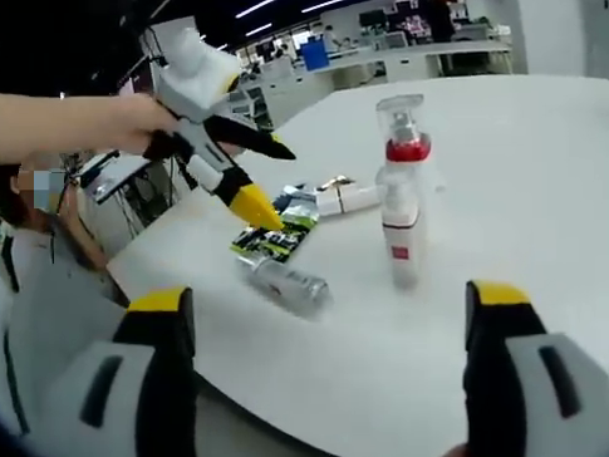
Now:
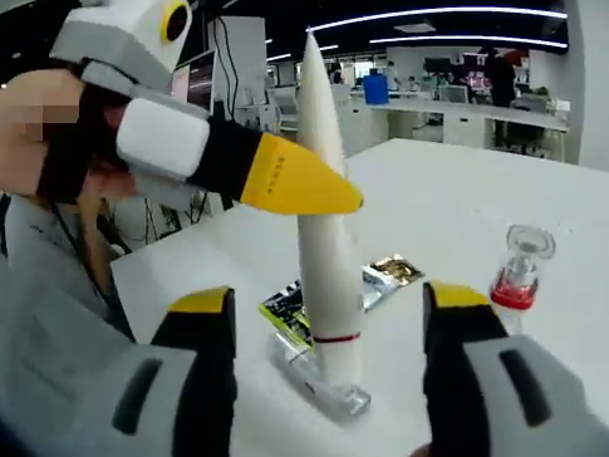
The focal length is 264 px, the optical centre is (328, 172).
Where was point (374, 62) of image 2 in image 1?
[311, 30]
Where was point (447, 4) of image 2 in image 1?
out of view
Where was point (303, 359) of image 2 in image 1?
[266, 265]
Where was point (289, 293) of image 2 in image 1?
[253, 228]
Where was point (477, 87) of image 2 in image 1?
[416, 30]
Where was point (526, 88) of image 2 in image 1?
[466, 21]
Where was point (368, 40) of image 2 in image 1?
[300, 11]
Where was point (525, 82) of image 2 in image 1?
[464, 16]
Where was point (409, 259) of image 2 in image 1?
[351, 177]
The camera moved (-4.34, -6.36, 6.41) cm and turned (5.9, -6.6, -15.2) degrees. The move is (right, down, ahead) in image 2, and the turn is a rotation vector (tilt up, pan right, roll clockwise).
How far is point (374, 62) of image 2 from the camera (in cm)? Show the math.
Same point in image 1: (311, 30)
Lens distortion: too large to triangulate
Estimated depth ≈ 525.1 cm
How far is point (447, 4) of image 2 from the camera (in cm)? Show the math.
Same point in image 1: out of view, so can't triangulate
Estimated depth ≈ 360.0 cm
